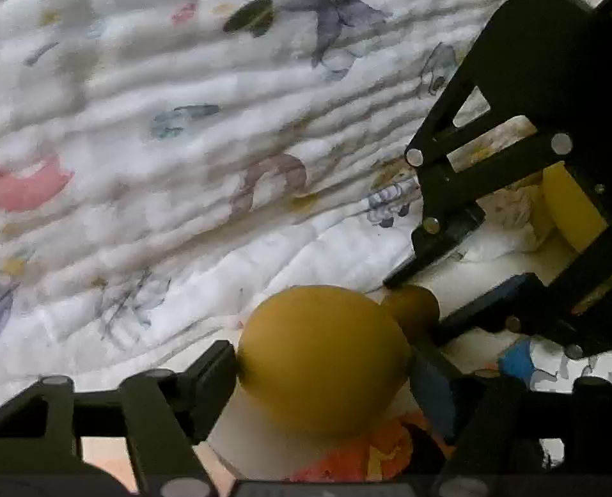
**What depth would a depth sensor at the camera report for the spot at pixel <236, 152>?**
Roughly 171mm.

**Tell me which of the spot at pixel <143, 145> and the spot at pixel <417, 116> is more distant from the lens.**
The spot at pixel <417, 116> is farther.

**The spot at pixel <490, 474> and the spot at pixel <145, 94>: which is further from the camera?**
The spot at pixel <145, 94> lies farther out.

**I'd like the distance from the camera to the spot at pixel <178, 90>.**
Around 144mm.

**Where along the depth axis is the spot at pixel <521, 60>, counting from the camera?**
It's roughly 126mm from the lens.

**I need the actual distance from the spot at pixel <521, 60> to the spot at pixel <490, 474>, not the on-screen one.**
Best guess: 118mm.

